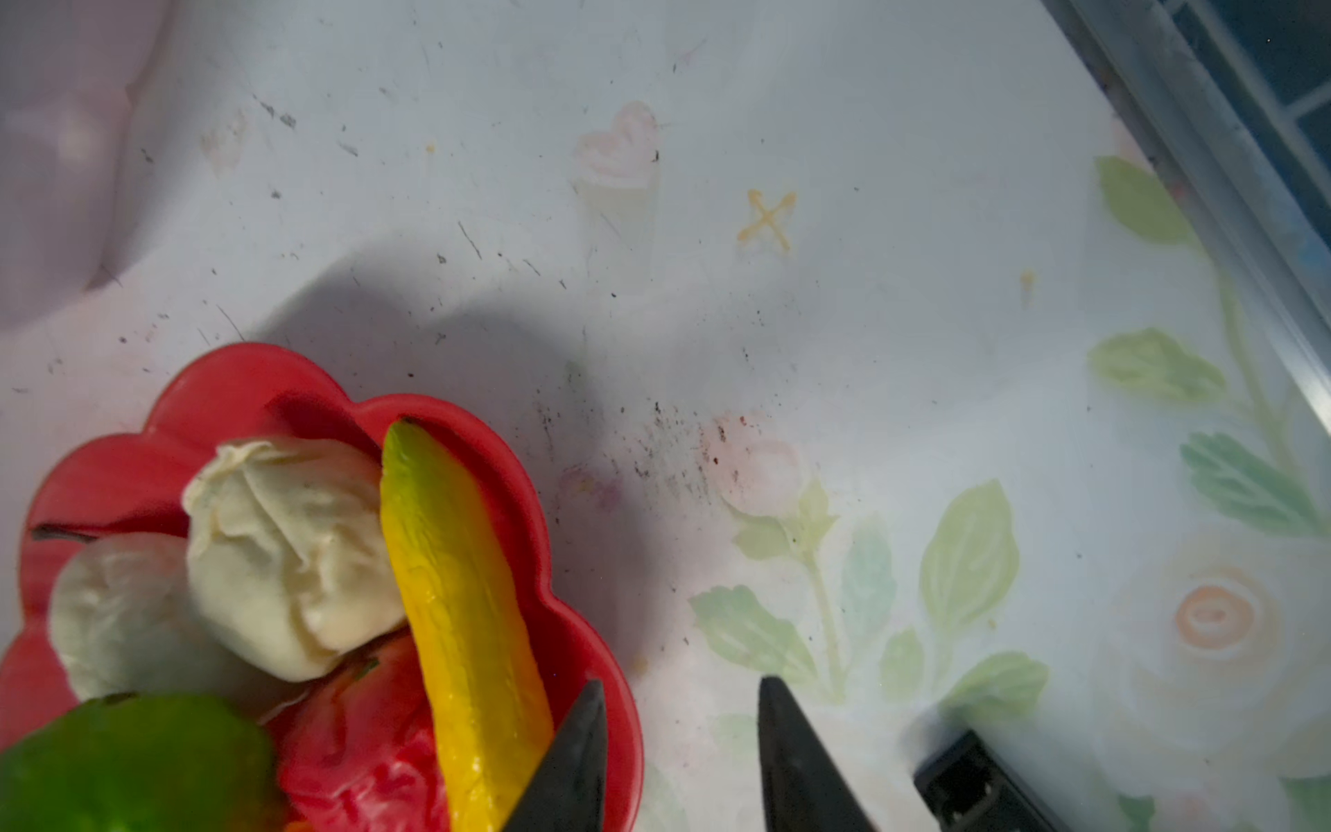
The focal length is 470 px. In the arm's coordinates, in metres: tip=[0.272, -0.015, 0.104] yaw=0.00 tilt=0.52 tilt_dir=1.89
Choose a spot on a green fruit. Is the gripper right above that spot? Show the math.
Green fruit: pixel (141, 764)
Going straight down, the gripper lands at: (712, 572)
Gap right in the picture ≈ -0.138 m
Gap up in the picture ≈ -0.030 m
Picture right, in the arm's axes = (cos(yaw), sin(yaw)) = (cos(0.00), sin(0.00)) = (1.000, 0.000)
Picture up, in the arm's axes = (-sin(yaw), cos(yaw)) = (0.000, 1.000)
Move = gap right × picture right + gap up × picture up = -0.138 × (1.000, 0.000) + (-0.030) × (0.000, 1.000) = (-0.138, -0.030) m
New position = tip + move = (0.272, -0.015) + (-0.138, -0.030) = (0.134, -0.045) m
Distance to move = √((-0.138)² + (-0.030)²) = 0.141 m
Lined up (within 0.02 m)? 0.141 ≥ 0.02, so no
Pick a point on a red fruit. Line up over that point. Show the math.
Red fruit: pixel (358, 767)
Going straight down, the gripper lands at: (712, 572)
Gap right in the picture ≈ -0.099 m
Gap up in the picture ≈ -0.044 m
Picture right, in the arm's axes = (cos(yaw), sin(yaw)) = (cos(0.00), sin(0.00)) = (1.000, 0.000)
Picture up, in the arm's axes = (-sin(yaw), cos(yaw)) = (0.000, 1.000)
Move = gap right × picture right + gap up × picture up = -0.099 × (1.000, 0.000) + (-0.044) × (0.000, 1.000) = (-0.099, -0.044) m
New position = tip + move = (0.272, -0.015) + (-0.099, -0.044) = (0.173, -0.059) m
Distance to move = √((-0.099)² + (-0.044)²) = 0.108 m
Lined up to begin with (within 0.02 m)? 0.108 ≥ 0.02, so no
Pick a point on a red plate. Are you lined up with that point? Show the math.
Red plate: pixel (251, 391)
Going straight down, the gripper lands at: (712, 572)
Gap right in the picture ≈ -0.164 m
Gap up in the picture ≈ 0.064 m
Picture right, in the arm's axes = (cos(yaw), sin(yaw)) = (cos(0.00), sin(0.00)) = (1.000, 0.000)
Picture up, in the arm's axes = (-sin(yaw), cos(yaw)) = (0.000, 1.000)
Move = gap right × picture right + gap up × picture up = -0.164 × (1.000, 0.000) + 0.064 × (0.000, 1.000) = (-0.164, 0.064) m
New position = tip + move = (0.272, -0.015) + (-0.164, 0.064) = (0.108, 0.049) m
Distance to move = √((-0.164)² + 0.064²) = 0.176 m
Lined up (within 0.02 m)? 0.176 ≥ 0.02, so no
